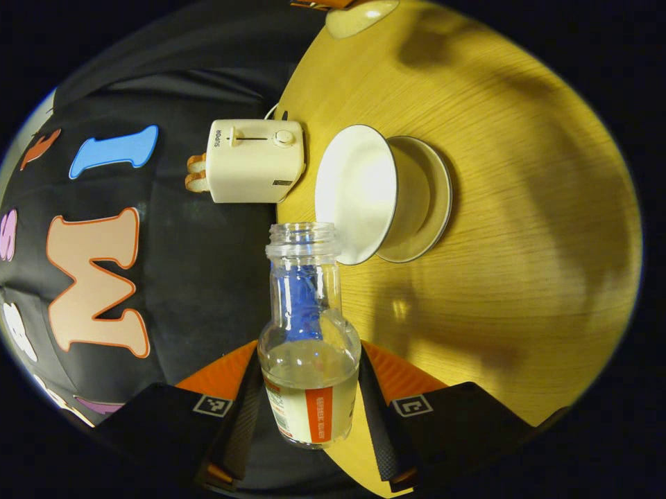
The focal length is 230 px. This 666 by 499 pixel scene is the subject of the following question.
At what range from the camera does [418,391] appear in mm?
71

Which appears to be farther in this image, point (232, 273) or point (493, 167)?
point (232, 273)

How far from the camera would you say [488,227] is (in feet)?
0.38

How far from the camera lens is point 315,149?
0.32 meters

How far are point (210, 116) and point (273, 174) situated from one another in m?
0.29

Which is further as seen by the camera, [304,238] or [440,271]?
[440,271]

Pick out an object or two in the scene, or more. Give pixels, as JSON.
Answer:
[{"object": "water bottle", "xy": [309, 360]}]

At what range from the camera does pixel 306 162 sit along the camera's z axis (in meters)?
0.35

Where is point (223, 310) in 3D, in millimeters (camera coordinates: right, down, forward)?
(-233, 149, 421)

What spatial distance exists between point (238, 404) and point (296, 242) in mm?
84

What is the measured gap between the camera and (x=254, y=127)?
291 millimetres

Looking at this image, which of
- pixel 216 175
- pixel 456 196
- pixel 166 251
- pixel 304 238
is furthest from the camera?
pixel 166 251

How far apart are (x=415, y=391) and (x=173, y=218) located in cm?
50.9

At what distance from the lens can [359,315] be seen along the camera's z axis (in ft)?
0.77

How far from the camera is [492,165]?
107mm

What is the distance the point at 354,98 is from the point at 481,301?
281 millimetres

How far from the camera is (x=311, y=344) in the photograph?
9.6cm

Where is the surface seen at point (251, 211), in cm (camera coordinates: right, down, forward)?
(-18.3, -9.8, 47.2)
